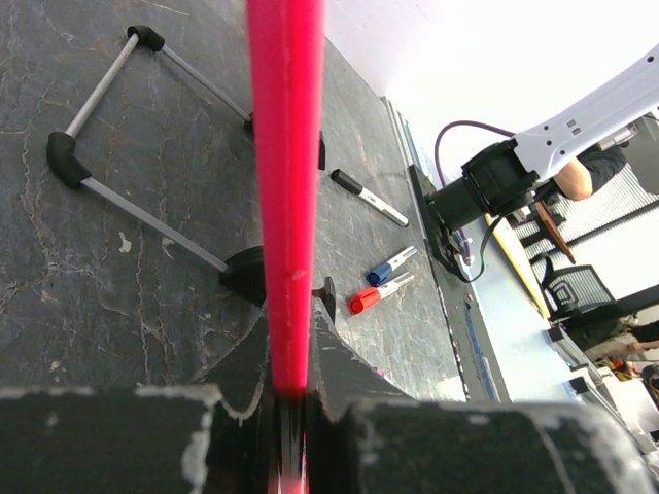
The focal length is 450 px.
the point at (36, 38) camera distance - 8.3 in
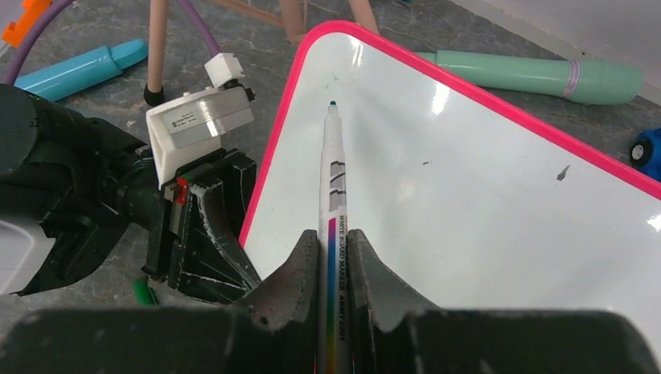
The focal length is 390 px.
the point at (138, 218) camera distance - 11.1 in
